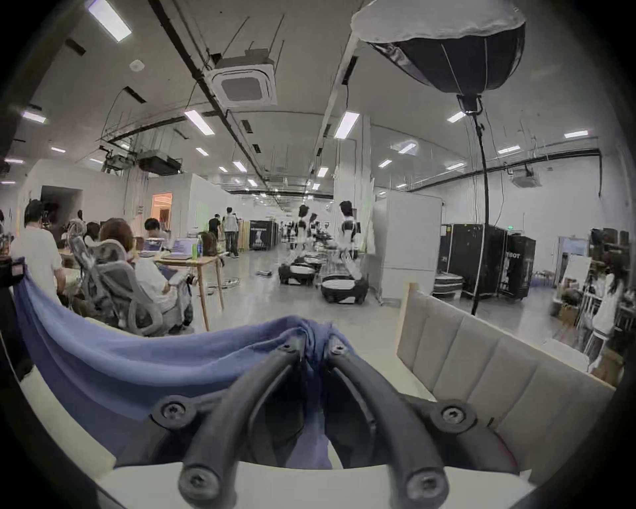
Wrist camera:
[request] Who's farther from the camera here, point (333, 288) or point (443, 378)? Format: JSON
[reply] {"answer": "point (333, 288)"}
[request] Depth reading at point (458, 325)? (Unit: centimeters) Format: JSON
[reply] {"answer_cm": 52}
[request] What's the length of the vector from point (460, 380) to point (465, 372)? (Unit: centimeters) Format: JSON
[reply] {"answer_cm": 4}
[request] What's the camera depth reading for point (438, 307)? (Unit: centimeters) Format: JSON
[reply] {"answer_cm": 66}
